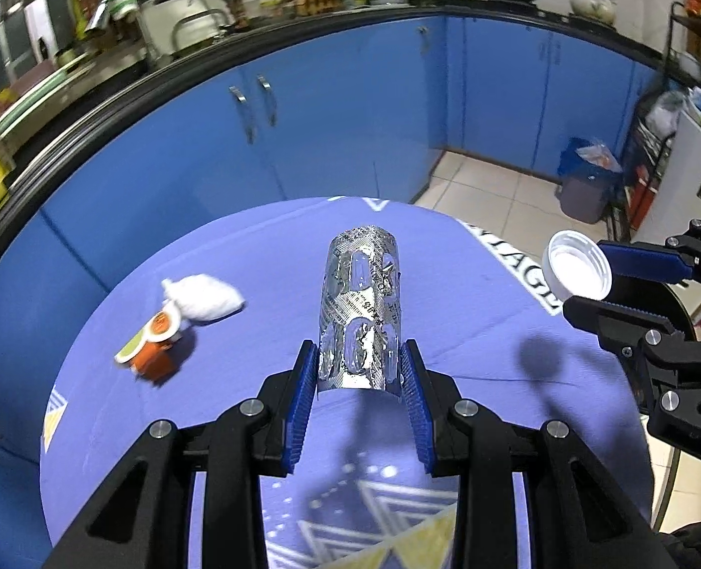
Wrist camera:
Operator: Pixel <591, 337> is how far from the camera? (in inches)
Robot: 7.3 in or so.
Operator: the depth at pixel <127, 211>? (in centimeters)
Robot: Depth: 33.4 cm.
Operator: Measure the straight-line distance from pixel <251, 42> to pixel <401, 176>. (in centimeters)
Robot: The distance is about 74.3 cm.
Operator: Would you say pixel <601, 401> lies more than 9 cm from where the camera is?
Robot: Yep
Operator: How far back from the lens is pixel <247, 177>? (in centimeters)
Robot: It's roughly 50.0 cm from the lens.
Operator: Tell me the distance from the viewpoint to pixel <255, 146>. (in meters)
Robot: Looks like 0.486 m.
